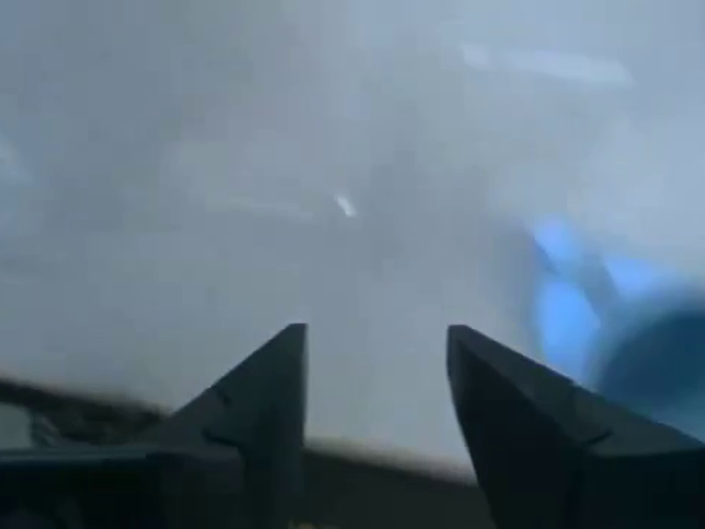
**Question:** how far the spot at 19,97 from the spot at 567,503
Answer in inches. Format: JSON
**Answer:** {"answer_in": 14.7}

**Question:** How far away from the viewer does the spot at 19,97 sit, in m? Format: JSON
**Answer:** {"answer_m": 0.305}

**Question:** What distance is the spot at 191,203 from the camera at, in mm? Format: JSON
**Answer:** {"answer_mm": 305}

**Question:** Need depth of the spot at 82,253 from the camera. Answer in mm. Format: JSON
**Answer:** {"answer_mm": 321}

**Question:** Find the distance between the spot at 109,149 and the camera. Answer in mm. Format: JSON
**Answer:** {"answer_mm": 305}

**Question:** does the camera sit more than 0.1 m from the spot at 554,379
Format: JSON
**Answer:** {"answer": false}

